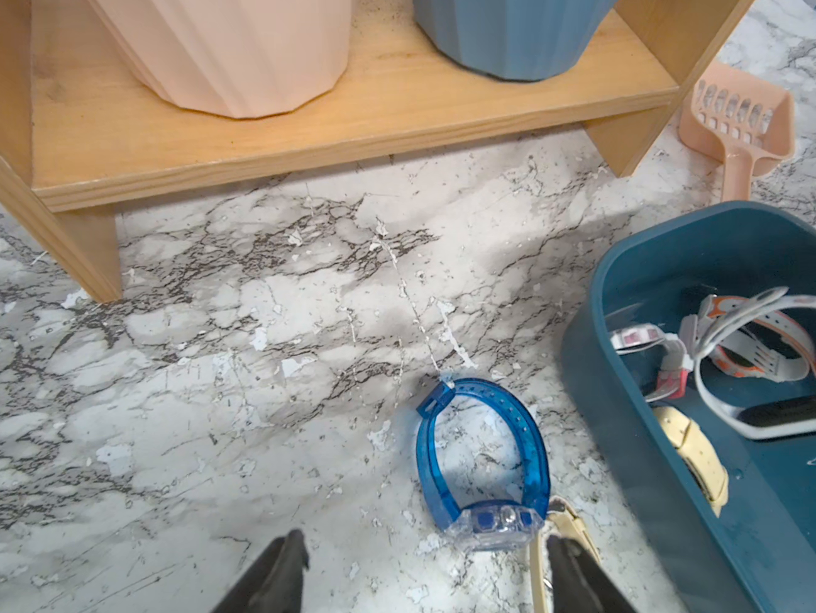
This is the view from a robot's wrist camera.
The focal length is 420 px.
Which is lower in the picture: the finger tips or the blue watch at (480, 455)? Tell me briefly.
The finger tips are lower in the picture.

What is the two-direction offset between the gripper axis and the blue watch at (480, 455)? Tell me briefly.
You'd move 1.2 inches to the right and 2.9 inches down.

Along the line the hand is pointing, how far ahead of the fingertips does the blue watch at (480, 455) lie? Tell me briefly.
Roughly 4.2 inches ahead of the tips.

